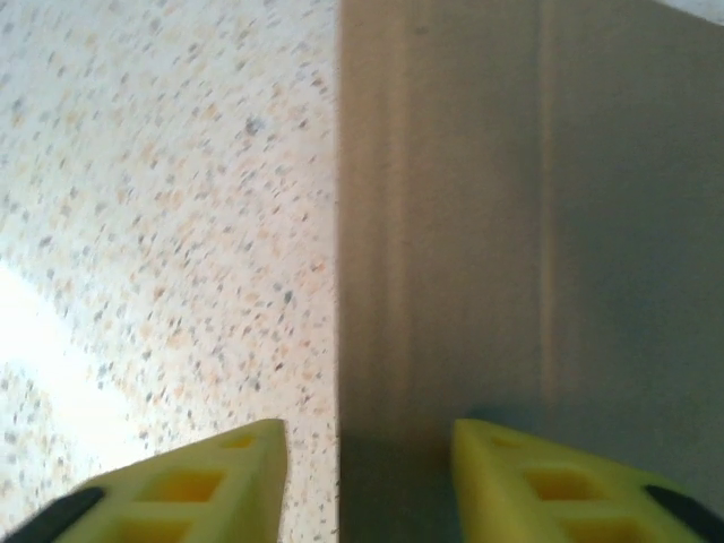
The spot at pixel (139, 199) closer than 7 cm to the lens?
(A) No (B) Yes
A

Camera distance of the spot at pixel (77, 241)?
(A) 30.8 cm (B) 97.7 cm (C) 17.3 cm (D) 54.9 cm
C

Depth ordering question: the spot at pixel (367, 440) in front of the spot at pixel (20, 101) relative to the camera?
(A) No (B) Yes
B

